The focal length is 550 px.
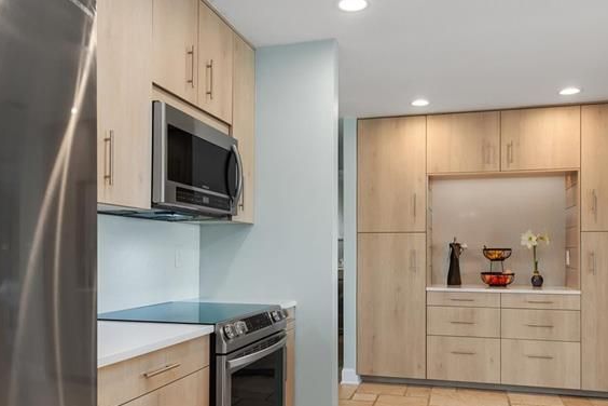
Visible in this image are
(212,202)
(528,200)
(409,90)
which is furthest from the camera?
(528,200)

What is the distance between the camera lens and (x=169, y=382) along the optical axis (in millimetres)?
1852

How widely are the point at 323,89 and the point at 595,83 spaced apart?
2.23 m

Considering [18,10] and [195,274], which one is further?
[195,274]

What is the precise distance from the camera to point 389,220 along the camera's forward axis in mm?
4956

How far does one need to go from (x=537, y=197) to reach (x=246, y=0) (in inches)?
138

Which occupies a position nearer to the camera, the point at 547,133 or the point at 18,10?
the point at 18,10

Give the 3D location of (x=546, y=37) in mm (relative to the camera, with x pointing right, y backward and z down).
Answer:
(1411, -3219, -954)

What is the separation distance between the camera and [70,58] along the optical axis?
47.6 inches

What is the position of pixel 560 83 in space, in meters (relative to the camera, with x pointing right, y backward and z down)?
(1.91, -4.09, -0.88)

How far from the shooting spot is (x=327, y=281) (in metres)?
3.14

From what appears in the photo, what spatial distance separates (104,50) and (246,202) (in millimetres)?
1322

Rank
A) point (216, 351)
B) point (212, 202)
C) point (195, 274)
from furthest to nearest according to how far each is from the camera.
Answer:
point (195, 274)
point (212, 202)
point (216, 351)

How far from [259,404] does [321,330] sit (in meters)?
0.73

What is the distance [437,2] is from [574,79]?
175 cm

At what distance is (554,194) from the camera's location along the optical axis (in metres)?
5.08

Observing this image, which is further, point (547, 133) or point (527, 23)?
point (547, 133)

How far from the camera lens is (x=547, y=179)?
5.10 m

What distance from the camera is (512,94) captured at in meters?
4.39

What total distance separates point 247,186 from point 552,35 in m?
1.96

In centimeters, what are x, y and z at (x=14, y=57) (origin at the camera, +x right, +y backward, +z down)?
(-53, -104, -26)

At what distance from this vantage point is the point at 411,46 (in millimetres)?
3407

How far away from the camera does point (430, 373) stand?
186 inches
